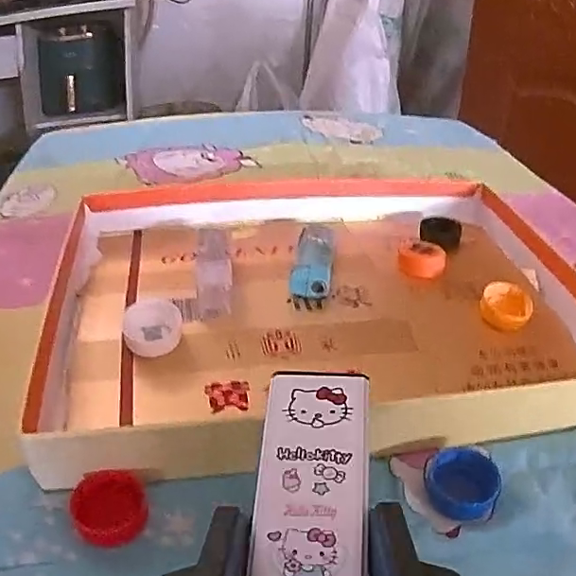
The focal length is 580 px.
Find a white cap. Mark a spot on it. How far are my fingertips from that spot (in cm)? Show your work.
Where the fingertips would meet: at (310, 523), depth ≈ 13.1 cm
White cap: at (153, 327), depth ≈ 27.6 cm
Forward = object depth − fingertip depth = 27.6 − 13.1 = 14.5 cm
Right of the fingertips ≈ -7.7 cm
Down from the fingertips ≈ -5.7 cm
Straight-line distance = √(forward² + right² + down²) = √(14.5² + (-7.7)² + (-5.7)²) = 17.4 cm
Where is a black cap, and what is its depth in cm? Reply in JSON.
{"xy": [442, 232], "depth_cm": 38.0}
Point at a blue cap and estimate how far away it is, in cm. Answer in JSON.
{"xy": [463, 480], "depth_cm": 23.4}
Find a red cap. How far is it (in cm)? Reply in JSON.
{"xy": [107, 509], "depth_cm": 20.9}
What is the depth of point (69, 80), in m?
1.49
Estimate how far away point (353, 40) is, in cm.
132.8
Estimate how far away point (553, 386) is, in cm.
24.0
